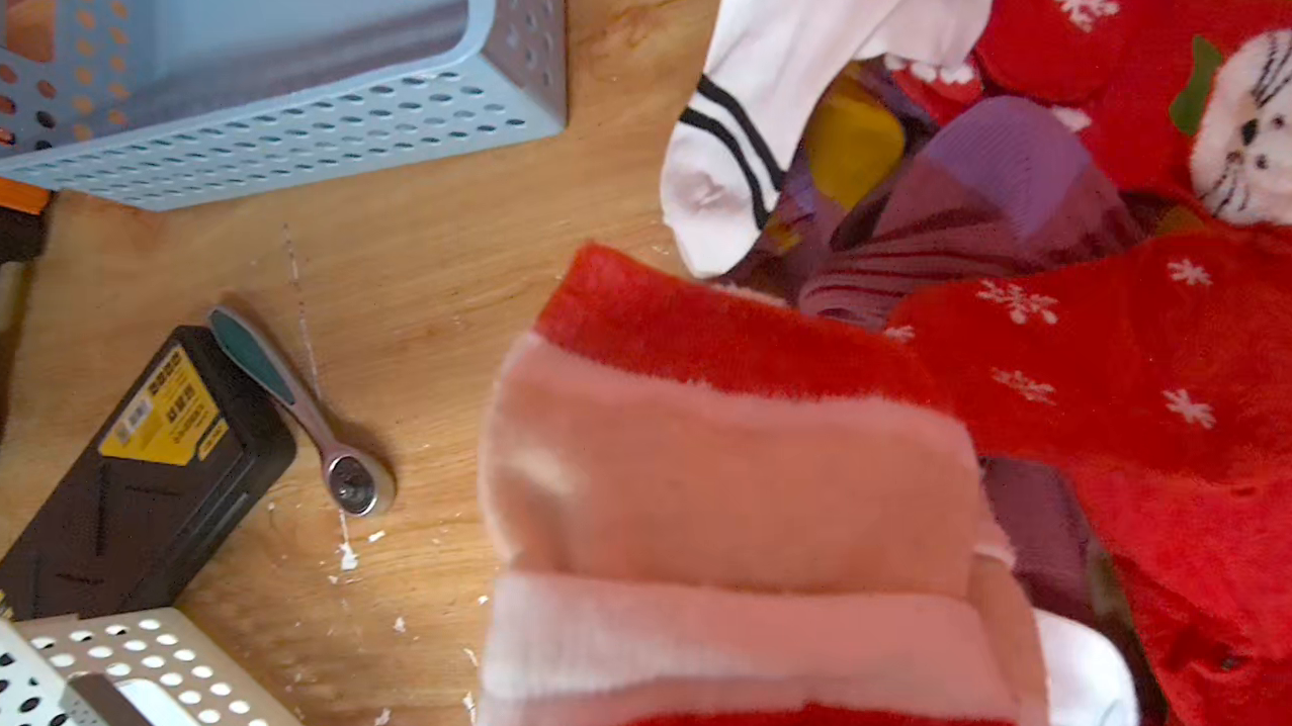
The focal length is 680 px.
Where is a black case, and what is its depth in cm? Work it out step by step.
Pixel: (136, 522)
Endpoints: (69, 469), (198, 571)
Span in the image = sqrt((198 - 69)**2 + (571 - 469)**2) = 164 px
Physical span ~ 9.6 cm
Depth = focal length * physical span / span in the image = 680 * 9.6 / 164 = 39.8 cm
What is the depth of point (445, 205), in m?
0.340
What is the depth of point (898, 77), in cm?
23.7
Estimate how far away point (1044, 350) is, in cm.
17.3
